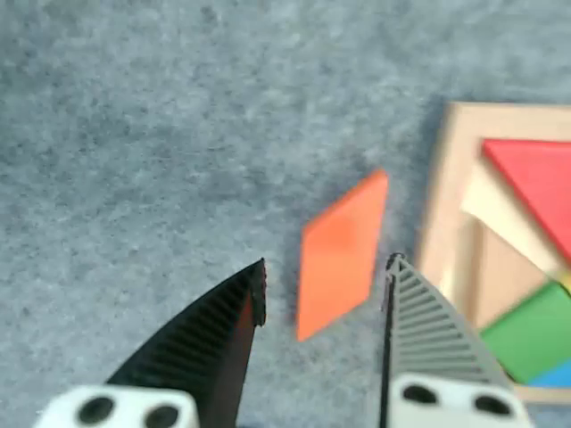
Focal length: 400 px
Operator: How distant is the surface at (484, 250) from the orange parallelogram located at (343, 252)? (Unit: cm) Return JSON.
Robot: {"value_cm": 5.0}
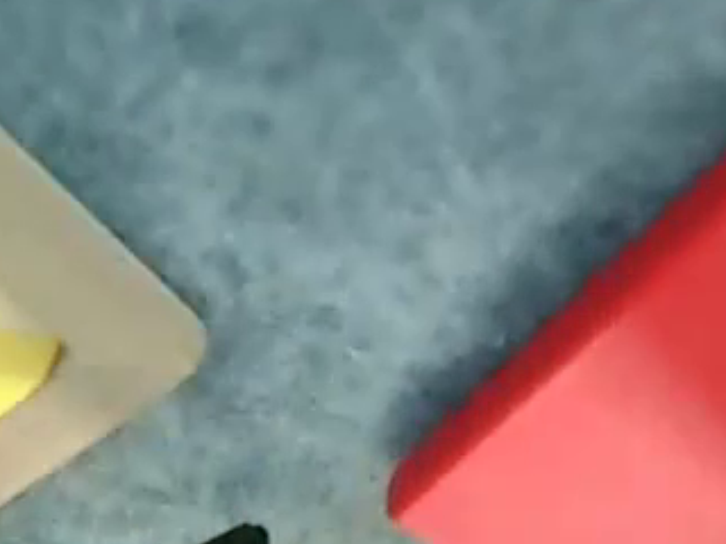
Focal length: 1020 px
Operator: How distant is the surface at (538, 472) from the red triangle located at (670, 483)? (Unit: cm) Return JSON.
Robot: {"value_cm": 1.5}
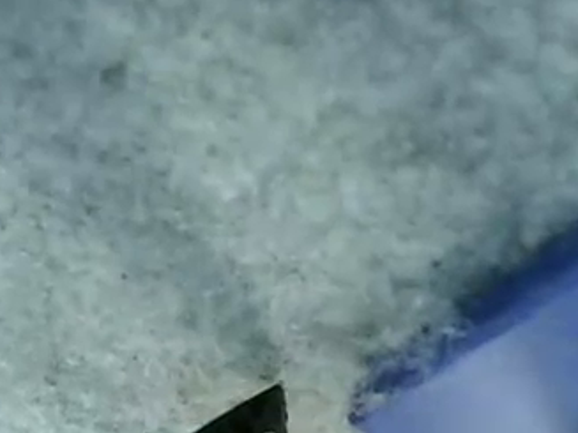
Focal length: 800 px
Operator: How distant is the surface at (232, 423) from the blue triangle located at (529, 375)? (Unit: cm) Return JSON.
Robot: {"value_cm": 4.3}
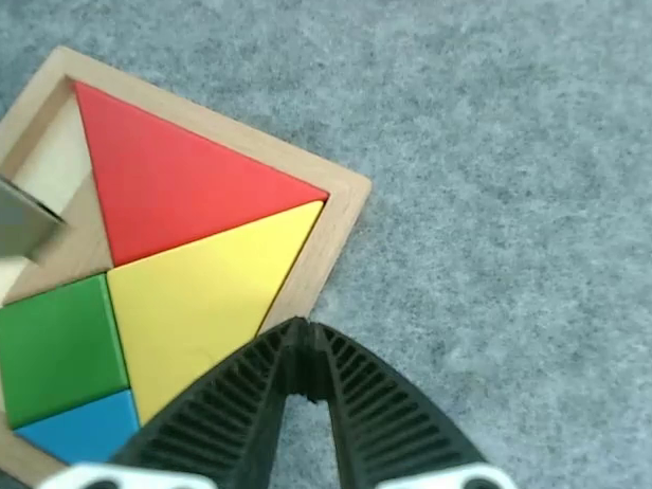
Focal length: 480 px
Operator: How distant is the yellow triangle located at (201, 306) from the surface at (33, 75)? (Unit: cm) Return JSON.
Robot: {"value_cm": 11.2}
